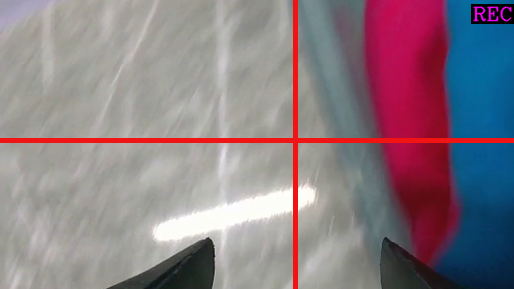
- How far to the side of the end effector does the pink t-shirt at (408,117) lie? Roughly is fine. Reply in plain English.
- Probably 0.05 meters to the right.
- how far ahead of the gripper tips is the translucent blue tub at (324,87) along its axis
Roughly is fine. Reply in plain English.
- 0.13 meters more.
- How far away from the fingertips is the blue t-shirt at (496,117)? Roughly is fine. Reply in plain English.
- Distance is 0.08 meters.
